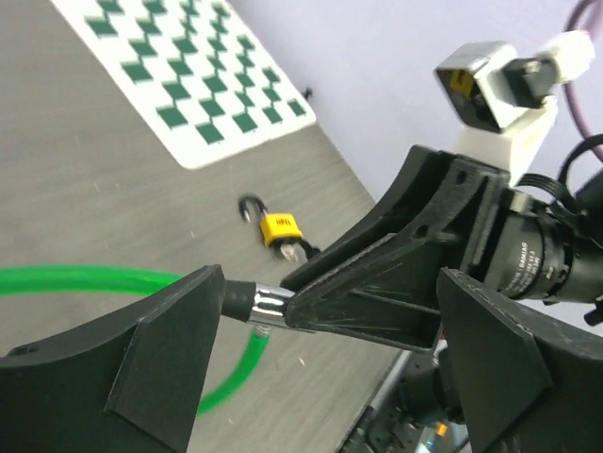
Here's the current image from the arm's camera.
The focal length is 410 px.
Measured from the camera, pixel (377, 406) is 19.8 inches away.
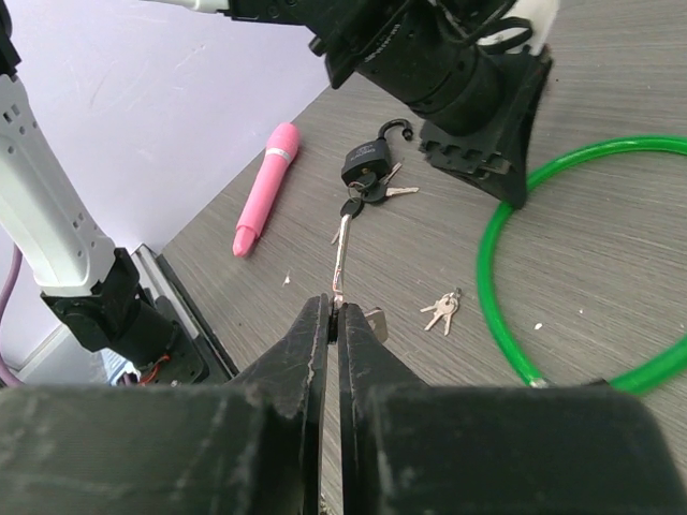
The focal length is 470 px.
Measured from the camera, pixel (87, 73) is 26.9 inches away.
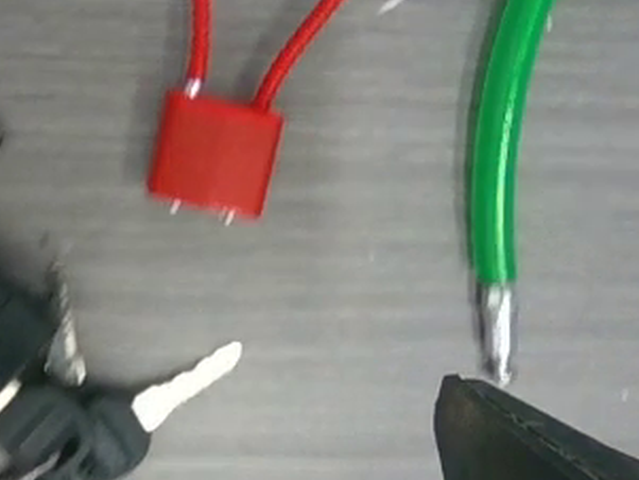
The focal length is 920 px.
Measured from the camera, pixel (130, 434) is 10.7 inches away.
